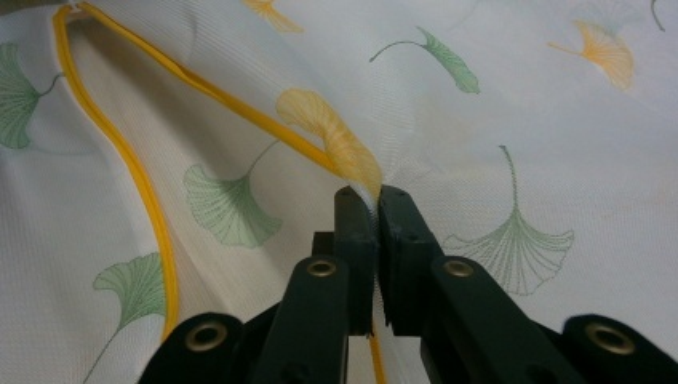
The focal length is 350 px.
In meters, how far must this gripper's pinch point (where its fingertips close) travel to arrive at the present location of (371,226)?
0.025

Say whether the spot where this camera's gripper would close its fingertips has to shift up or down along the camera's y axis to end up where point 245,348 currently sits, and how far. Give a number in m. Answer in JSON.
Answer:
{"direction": "down", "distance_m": 0.020}

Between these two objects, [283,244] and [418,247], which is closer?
[418,247]

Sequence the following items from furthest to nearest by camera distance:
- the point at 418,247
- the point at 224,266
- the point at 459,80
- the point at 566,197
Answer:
the point at 459,80 → the point at 566,197 → the point at 224,266 → the point at 418,247

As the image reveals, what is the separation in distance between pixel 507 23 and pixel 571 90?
2.31 inches

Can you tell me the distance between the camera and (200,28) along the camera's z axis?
0.456 ft

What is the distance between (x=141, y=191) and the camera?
0.160 metres

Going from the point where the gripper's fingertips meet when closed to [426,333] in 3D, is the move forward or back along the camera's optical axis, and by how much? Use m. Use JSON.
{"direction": "back", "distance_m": 0.037}

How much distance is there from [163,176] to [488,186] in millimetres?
159

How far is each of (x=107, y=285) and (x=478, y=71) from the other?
0.214 metres

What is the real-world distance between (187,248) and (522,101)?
0.627ft

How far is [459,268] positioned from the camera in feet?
0.233

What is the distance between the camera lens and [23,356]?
0.397 ft

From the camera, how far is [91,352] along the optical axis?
0.427 feet

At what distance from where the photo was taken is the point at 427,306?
0.075 meters

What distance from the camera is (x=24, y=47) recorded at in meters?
0.181

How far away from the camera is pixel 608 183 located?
7.06 inches

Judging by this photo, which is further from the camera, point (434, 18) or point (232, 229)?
point (434, 18)

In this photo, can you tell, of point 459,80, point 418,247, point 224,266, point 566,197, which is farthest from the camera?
point 459,80

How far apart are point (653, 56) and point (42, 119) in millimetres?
349

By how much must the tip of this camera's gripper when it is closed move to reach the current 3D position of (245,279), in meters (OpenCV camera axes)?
(-0.047, 0.029, 0.030)

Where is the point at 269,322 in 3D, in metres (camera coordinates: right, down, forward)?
(-0.013, 0.025, 0.066)

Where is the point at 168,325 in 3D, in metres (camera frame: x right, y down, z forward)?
(-0.066, 0.052, 0.134)

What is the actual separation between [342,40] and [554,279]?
0.551ft

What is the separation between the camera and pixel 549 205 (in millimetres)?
173

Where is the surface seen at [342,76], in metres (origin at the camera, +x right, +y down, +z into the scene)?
(0.003, -0.064, 0.191)

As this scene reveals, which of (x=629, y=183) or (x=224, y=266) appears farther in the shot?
(x=629, y=183)
